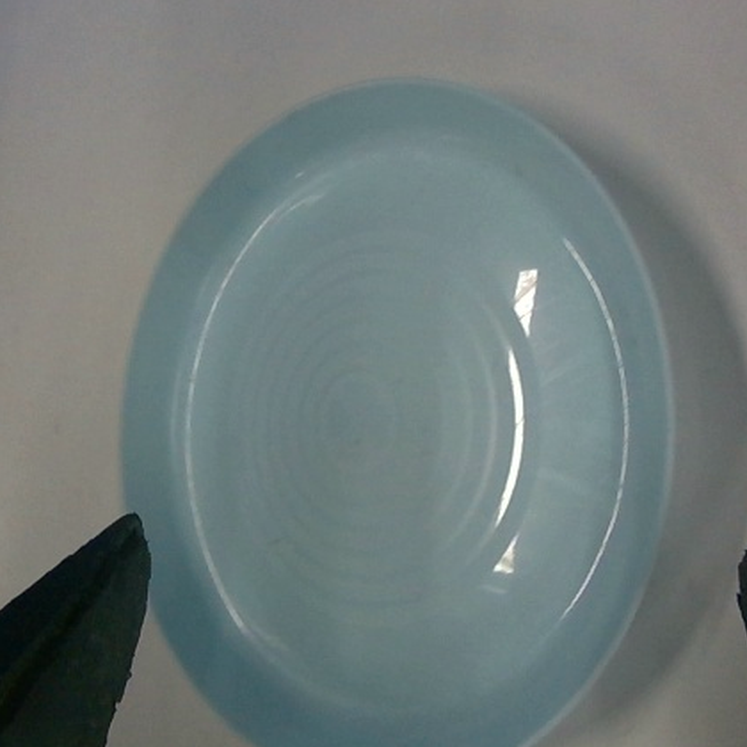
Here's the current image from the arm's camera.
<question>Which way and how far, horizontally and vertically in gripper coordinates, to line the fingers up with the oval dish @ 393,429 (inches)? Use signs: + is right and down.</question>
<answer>[-0.2, 1.6]</answer>
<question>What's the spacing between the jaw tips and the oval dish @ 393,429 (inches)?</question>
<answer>3.9</answer>
